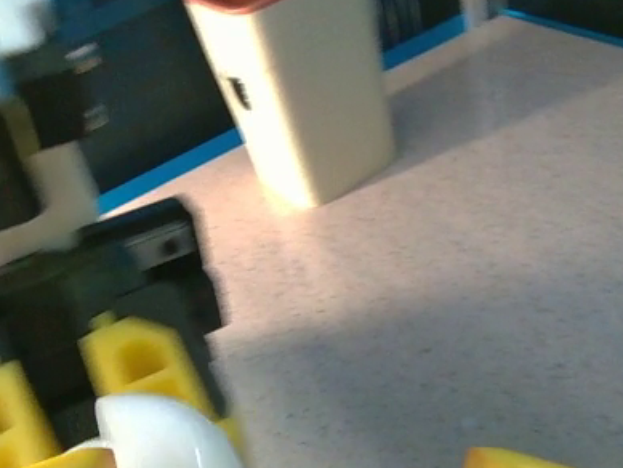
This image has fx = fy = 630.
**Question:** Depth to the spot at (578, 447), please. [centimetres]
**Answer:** 36.0 cm

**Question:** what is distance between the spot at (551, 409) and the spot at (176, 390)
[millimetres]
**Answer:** 308 mm

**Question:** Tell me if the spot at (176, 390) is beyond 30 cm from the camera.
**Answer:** no

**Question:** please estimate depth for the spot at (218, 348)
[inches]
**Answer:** 19.5 in

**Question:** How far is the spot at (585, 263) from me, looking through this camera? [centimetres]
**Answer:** 46.6 cm

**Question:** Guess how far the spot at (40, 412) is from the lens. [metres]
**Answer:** 0.173 m

